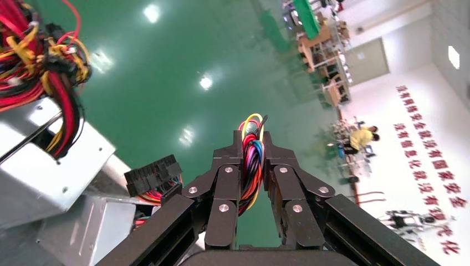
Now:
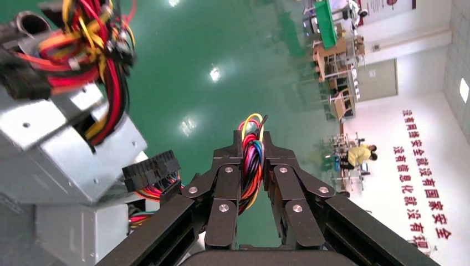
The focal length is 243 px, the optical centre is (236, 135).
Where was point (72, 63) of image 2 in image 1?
[12, 81]
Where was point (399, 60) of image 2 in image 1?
[384, 38]
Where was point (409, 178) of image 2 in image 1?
[414, 153]
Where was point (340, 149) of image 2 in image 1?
[341, 135]
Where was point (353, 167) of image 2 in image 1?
[357, 150]
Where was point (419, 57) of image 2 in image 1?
[403, 32]
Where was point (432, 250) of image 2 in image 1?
[450, 221]
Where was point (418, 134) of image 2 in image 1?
[416, 108]
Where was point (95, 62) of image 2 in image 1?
[36, 77]
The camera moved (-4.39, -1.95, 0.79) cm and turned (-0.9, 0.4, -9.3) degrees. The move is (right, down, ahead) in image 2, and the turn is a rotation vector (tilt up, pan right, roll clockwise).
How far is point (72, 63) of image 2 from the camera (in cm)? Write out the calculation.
In image 1: (12, 81)
Lens distortion: small
Corrected for the turn = (12, 81) rotated by (0.9, -0.4, 9.3) degrees = (20, 41)
Parallax in x = 20 - 72 = -52 px
Pixels from centre = 20 - 236 = -216 px
Depth = (focal length * move right - pixels from centre * move ahead) / parallax = (243 * (-4.39) - (-216) * 0.79) / (-52) = (-1066.77 - (-170.64)) / (-52) = -896.13 / (-52) = 17.2 cm
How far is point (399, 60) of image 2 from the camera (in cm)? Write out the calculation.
In image 1: (384, 38)
Lens distortion: small
Corrected for the turn = (384, 38) rotated by (0.9, -0.4, 9.3) degrees = (397, 59)
Parallax in x = 397 - 399 = -2 px, too small to triangulate
Depth ~ 595.9 cm
